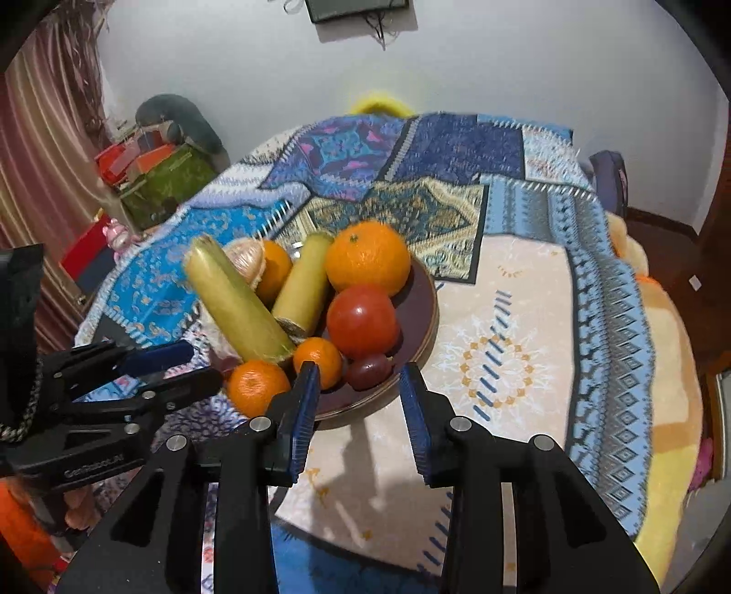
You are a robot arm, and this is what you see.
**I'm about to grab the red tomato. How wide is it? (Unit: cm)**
4 centimetres

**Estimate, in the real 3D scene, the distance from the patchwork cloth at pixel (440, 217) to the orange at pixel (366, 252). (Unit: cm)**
14 centimetres

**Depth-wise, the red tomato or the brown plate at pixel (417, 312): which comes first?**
the red tomato

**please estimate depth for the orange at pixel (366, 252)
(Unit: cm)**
20 centimetres

